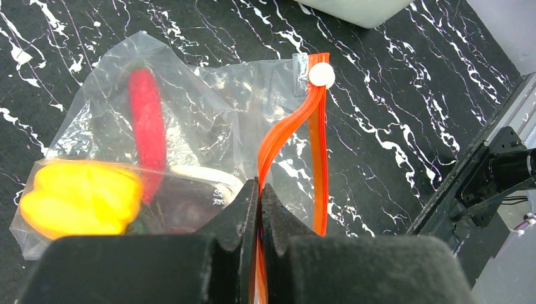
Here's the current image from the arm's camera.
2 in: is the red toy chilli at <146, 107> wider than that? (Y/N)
N

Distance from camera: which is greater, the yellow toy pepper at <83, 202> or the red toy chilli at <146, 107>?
red toy chilli

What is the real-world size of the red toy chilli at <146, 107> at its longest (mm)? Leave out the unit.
139

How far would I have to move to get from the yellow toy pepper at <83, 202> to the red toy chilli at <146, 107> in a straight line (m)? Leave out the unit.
0.12

